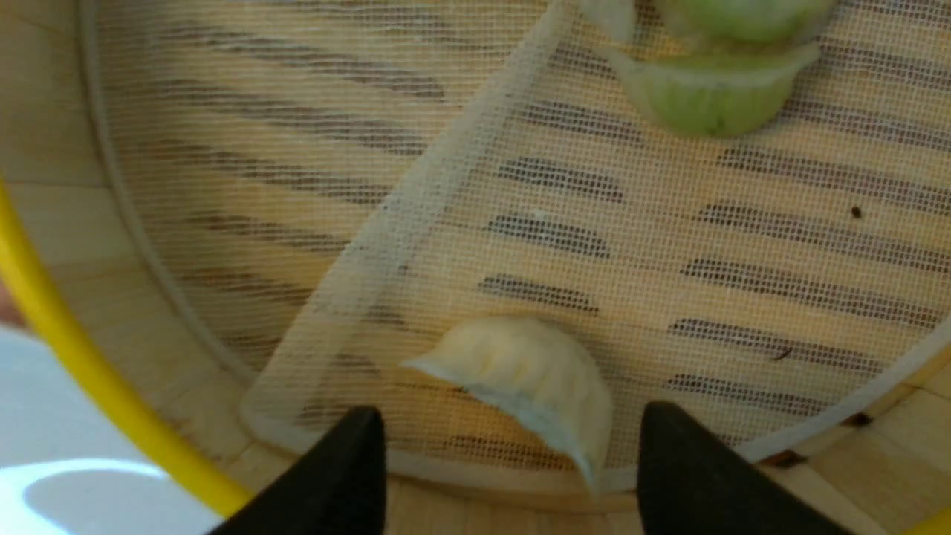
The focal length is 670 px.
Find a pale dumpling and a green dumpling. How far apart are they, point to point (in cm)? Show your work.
Pale dumpling: at (527, 371), depth ≈ 16.1 cm
Green dumpling: at (706, 96), depth ≈ 14.2 cm
Gap across the image ≈ 7.1 cm
Depth gap = 16.1 - 14.2 = 1.9 cm
Total distance = √(gap across the image² + depth gap²) = √(7.1² + 1.9²) = 7.3 cm
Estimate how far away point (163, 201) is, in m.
0.16
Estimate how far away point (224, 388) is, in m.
0.15
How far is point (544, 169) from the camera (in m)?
0.16
